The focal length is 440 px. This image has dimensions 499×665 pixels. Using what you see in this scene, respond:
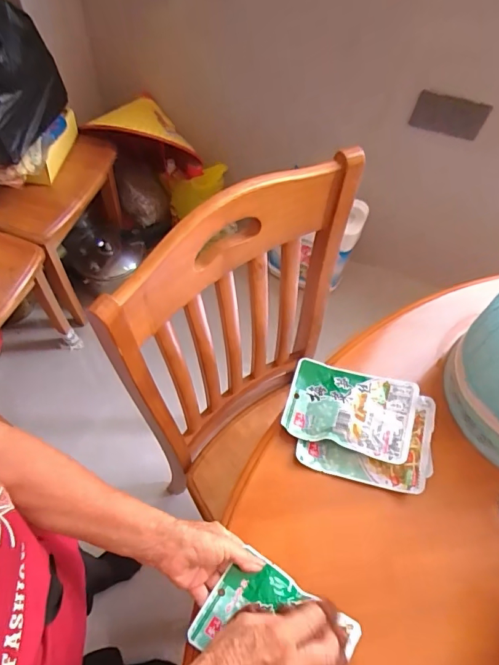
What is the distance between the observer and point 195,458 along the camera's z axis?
843 millimetres

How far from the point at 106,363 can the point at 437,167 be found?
1.395 metres

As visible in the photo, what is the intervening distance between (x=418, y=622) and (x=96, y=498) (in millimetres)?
357

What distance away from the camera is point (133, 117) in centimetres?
143.9

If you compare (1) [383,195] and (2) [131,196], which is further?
(1) [383,195]

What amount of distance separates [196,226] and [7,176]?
2.756ft

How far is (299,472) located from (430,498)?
0.502 feet

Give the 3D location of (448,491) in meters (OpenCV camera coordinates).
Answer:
(0.233, 0.191, 0.527)

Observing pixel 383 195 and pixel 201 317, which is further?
pixel 383 195

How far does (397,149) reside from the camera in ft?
5.569

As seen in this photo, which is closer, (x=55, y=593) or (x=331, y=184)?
(x=55, y=593)

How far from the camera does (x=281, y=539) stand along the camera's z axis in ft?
1.602

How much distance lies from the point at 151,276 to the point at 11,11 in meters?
0.987

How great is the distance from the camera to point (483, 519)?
510mm

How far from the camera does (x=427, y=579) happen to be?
18.32 inches

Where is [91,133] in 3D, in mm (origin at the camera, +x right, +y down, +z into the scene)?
(-486, -594, 1380)

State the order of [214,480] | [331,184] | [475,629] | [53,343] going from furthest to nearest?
1. [53,343]
2. [214,480]
3. [331,184]
4. [475,629]

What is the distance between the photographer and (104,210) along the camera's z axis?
1435 millimetres

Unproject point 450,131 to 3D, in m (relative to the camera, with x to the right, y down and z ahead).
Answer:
(0.517, -0.515, 1.301)

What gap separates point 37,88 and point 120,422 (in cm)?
92.2

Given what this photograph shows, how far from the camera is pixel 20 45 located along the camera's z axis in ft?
3.499

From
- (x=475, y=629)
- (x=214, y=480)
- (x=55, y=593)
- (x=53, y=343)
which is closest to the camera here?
(x=55, y=593)

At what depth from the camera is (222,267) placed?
0.612m
